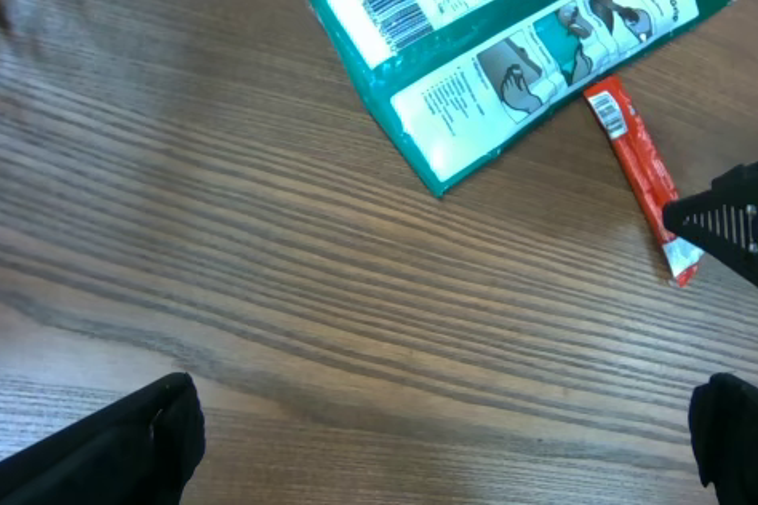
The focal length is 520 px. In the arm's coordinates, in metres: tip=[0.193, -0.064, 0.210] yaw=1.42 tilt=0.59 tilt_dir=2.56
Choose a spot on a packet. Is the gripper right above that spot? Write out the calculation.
Packet: at (637, 176)
Spot straight below the gripper: (349, 299)
Offset right in the image ~ 0.195 m
Offset up in the image ~ 0.083 m
Image right, in the arm's axes = (cos(yaw), sin(yaw)) = (cos(1.42), sin(1.42)) = (0.150, 0.989)
Image up, in the arm's axes = (-sin(yaw), cos(yaw)) = (-0.989, 0.150)
Move = offset right * image right + offset up * image up = 0.195 * (0.150, 0.989) + 0.083 * (-0.989, 0.150) = (-0.053, 0.205) m
Goal = tip + move = (0.193, -0.064) + (-0.053, 0.205) = (0.140, 0.141) m
Distance to move = sqrt((-0.053)**2 + 0.205**2) = 0.212 m
Lined up (within 0.02 m)? 0.212 >= 0.02, so no
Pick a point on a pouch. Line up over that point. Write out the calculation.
Pouch: at (517, 32)
Spot straight below the gripper: (349, 299)
Offset right in the image ~ 0.101 m
Offset up in the image ~ 0.170 m
Image right, in the arm's axes = (cos(yaw), sin(yaw)) = (cos(1.42), sin(1.42)) = (0.150, 0.989)
Image up, in the arm's axes = (-sin(yaw), cos(yaw)) = (-0.989, 0.150)
Move = offset right * image right + offset up * image up = 0.101 * (0.150, 0.989) + 0.170 * (-0.989, 0.150) = (-0.153, 0.125) m
Goal = tip + move = (0.193, -0.064) + (-0.153, 0.125) = (0.040, 0.061) m
Distance to move = sqrt((-0.153)**2 + 0.125**2) = 0.198 m
Lined up before the move (within 0.02 m)? 0.198 >= 0.02, so no
